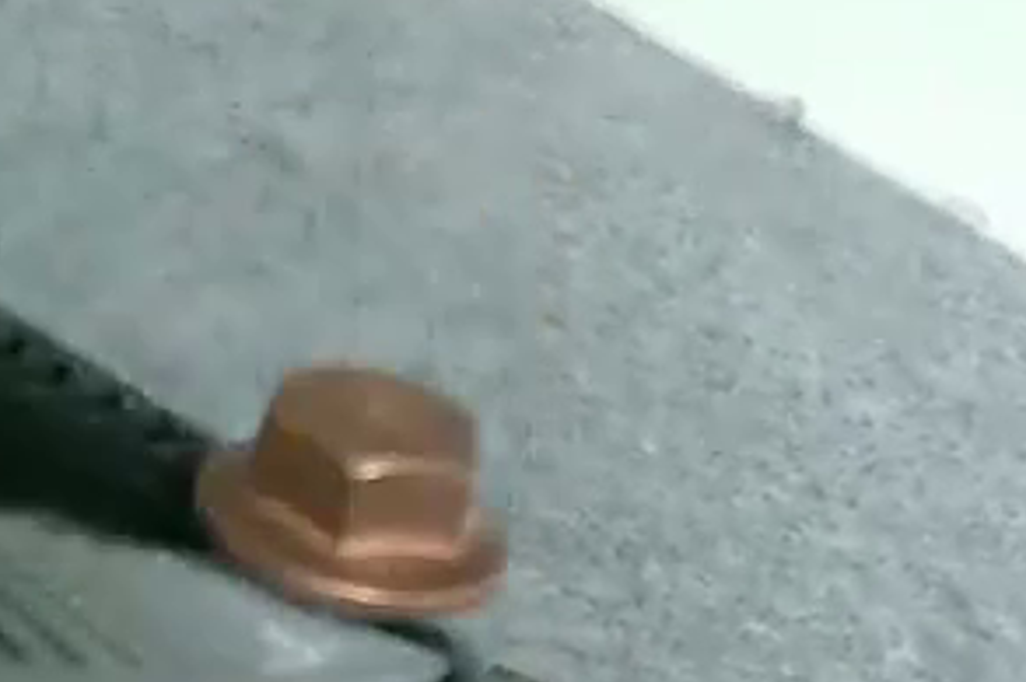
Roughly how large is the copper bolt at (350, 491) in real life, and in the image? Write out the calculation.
Actual span: about 2.1 cm
Endpoints: (197, 491), (474, 491)
Apparent span = 474 - 197 = 277 px
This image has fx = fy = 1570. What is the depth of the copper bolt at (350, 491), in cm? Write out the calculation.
Distance = focal length * actual span / apparent span = 1570 * 2.1 / 277 = 11.9 cm
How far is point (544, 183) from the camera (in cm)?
41.7
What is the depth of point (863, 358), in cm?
38.9
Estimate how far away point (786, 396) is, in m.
0.368
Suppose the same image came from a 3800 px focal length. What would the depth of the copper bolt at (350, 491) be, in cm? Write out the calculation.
Distance = focal length * actual span / apparent span = 3800 * 2.1 / 277 = 28.8 cm
